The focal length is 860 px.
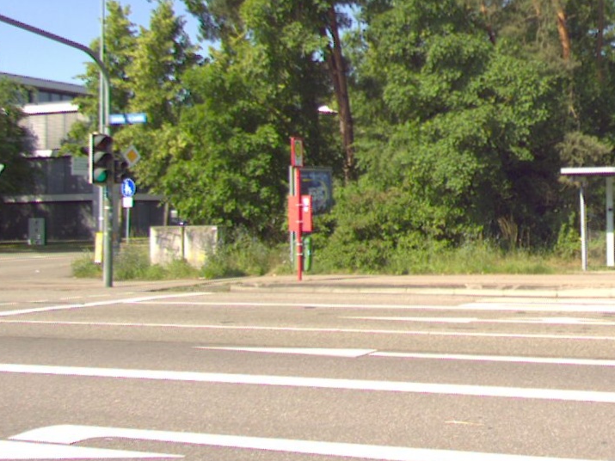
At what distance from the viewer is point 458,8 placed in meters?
22.8

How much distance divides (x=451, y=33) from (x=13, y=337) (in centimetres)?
1452

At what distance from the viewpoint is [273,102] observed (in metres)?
29.0

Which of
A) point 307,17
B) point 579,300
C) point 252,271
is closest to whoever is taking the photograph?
point 579,300

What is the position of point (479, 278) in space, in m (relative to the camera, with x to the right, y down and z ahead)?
(3.95, 1.10, 19.55)

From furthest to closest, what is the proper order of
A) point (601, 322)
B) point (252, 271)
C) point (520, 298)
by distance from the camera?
point (252, 271)
point (520, 298)
point (601, 322)

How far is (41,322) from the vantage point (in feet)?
43.4

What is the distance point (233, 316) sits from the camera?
1316cm

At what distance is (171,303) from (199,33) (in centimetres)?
2145

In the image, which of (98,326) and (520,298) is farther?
(520,298)

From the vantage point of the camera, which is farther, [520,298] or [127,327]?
[520,298]

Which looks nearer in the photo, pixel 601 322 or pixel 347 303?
pixel 601 322

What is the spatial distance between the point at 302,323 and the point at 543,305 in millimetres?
3998

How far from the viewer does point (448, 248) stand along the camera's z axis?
22.6 metres

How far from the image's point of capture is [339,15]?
29.6 metres

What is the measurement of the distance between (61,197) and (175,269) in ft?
143

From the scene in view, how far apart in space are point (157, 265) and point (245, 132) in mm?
5280

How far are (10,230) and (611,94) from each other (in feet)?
194

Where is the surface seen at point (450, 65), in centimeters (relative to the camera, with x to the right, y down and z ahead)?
(367, -413, 2174)

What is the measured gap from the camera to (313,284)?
1842 cm

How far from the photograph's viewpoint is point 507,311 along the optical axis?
40.9ft

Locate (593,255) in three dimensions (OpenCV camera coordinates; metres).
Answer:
(7.62, 0.68, 22.06)

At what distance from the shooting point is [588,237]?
2521cm
